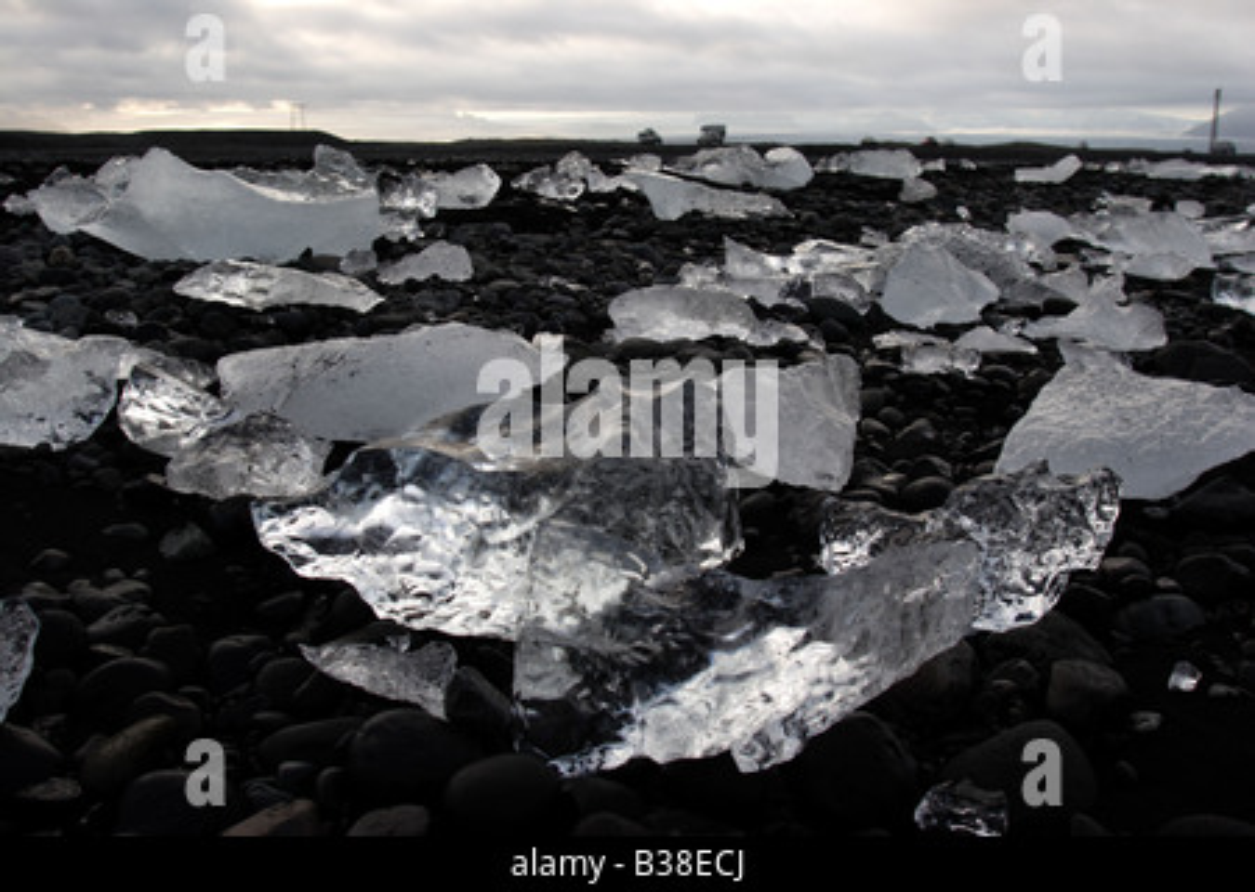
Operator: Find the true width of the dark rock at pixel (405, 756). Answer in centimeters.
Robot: Close to 9.5cm.
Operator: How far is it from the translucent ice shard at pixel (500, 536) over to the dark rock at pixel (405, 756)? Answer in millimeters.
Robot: My estimate is 235mm.
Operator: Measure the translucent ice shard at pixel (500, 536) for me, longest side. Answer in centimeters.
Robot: around 40.8cm
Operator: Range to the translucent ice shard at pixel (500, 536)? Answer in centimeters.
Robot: It's roughly 127.2cm from the lens.
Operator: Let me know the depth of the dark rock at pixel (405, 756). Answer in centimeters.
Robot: 110.6cm or so.
